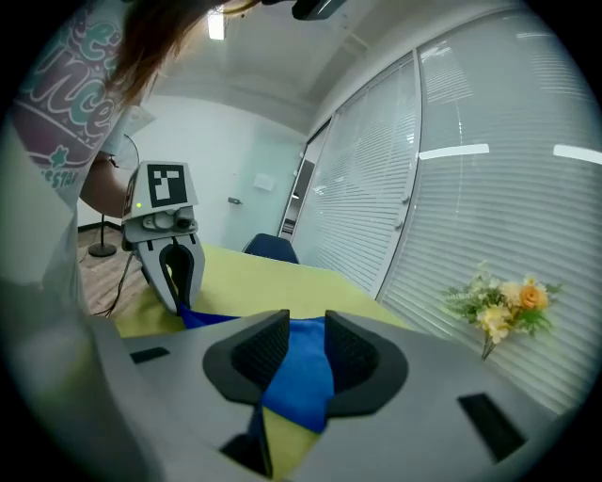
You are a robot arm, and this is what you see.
The camera sees the spot at pixel [318, 172] at a depth of 128.6 centimeters.
Of the spot at pixel [275, 220] and the spot at pixel [420, 270], the one in front from the camera's view is the spot at pixel [420, 270].
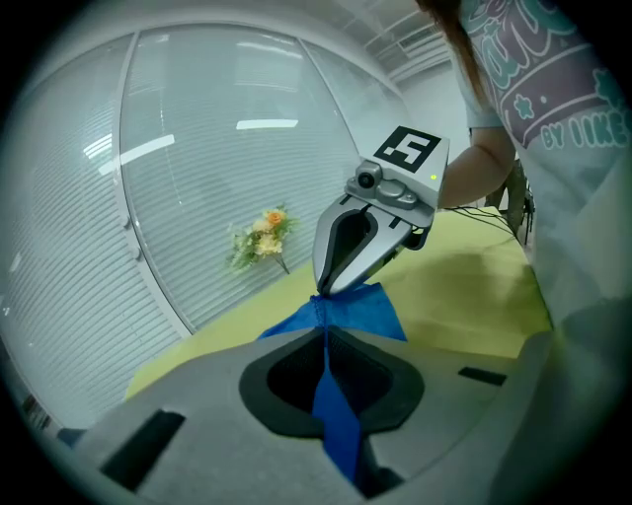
The camera sees the spot at pixel [398, 239] at a depth of 12.8 centimeters.
Of the spot at pixel [372, 376] and the spot at pixel [282, 158], the one in front from the camera's view is the spot at pixel [372, 376].
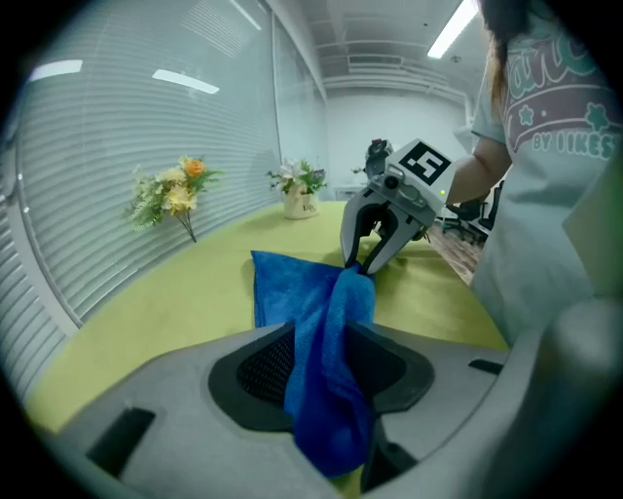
The camera sees the spot at pixel [237, 303] at a depth of 16.2 centimeters.
Of the spot at pixel [220, 239] and the spot at pixel [437, 196], the one in front from the camera's view is the spot at pixel [437, 196].
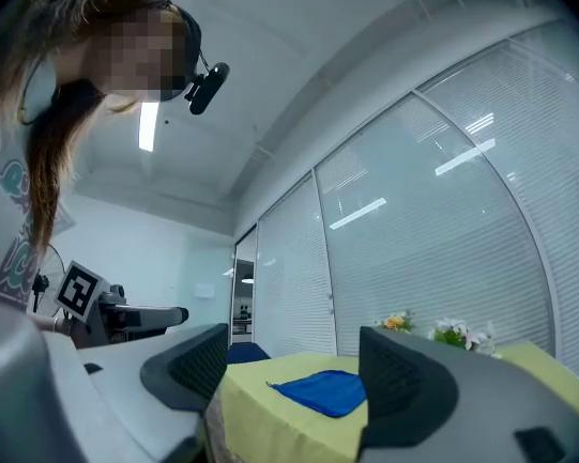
The camera sees the spot at pixel [404, 219] at a depth of 75.9 centimeters.
Of the spot at pixel [270, 117] and the spot at pixel [208, 269], the one in front from the camera's view is the spot at pixel [270, 117].
